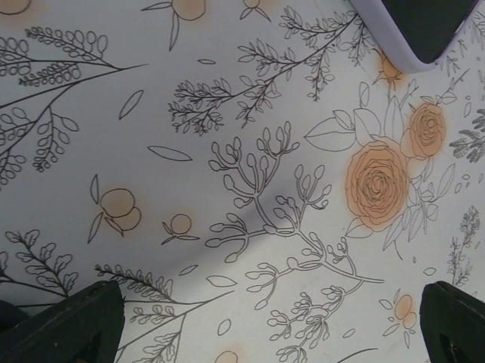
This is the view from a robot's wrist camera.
Side offset from my fingertips to the pale case at (x=420, y=29)?
(A) left 61 mm
(B) right 61 mm
(B) right 61 mm

how far do I still have to push forward to be even with the pale case at (x=420, y=29)
(A) 78 mm
(B) 164 mm
(C) 37 mm
(A) 78 mm

